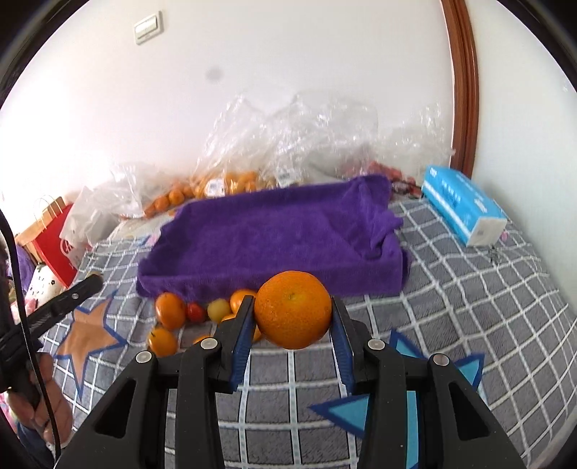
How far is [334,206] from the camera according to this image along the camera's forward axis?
36.9cm

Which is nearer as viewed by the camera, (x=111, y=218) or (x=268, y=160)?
(x=268, y=160)

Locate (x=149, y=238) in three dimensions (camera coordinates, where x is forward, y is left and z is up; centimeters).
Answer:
(38.1, 28.8, 1.4)

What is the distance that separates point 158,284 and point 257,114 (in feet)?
1.205

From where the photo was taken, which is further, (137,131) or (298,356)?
(137,131)

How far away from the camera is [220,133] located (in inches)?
16.33

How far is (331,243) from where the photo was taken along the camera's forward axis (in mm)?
293

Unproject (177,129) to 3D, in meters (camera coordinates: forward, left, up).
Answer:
(0.461, 0.295, 0.299)

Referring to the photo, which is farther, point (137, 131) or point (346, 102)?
point (137, 131)

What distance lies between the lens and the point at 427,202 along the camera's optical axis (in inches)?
13.23

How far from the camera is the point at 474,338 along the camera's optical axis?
148 millimetres

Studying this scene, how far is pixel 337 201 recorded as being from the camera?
371 mm

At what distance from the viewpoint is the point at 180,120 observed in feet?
1.466

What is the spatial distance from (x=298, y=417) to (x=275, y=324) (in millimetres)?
107

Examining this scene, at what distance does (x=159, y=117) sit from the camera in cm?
43.5

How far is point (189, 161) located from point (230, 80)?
0.237m

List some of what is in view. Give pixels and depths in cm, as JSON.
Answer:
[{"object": "checked blanket", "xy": [468, 306], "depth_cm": 18.4}, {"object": "blue tissue box", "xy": [462, 204], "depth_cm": 24.9}, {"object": "orange", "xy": [293, 315], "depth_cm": 9.7}, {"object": "small red fruit", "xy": [194, 311], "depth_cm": 22.1}]

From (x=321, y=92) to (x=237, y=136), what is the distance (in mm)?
216
